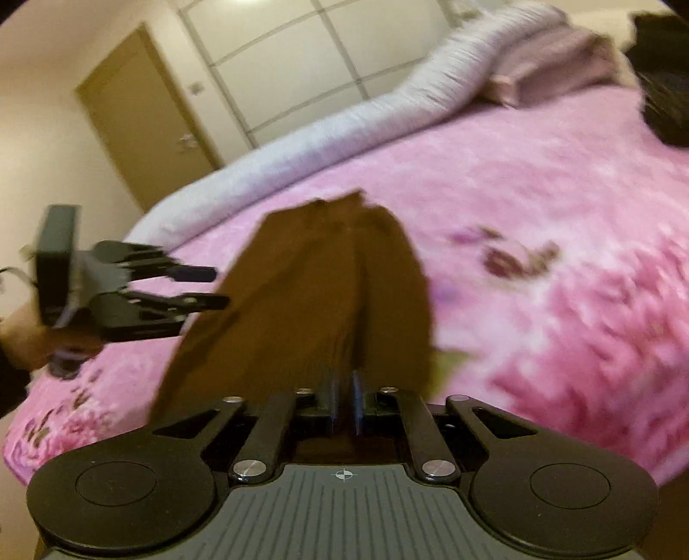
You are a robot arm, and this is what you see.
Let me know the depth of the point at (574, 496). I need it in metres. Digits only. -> 0.043
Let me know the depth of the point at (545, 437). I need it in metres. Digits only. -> 0.062
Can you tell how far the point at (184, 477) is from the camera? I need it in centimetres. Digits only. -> 5.1
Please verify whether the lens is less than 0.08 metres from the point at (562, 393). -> no
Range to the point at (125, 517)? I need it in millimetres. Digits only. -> 36
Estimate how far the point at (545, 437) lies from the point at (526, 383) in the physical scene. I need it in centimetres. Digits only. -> 10.5
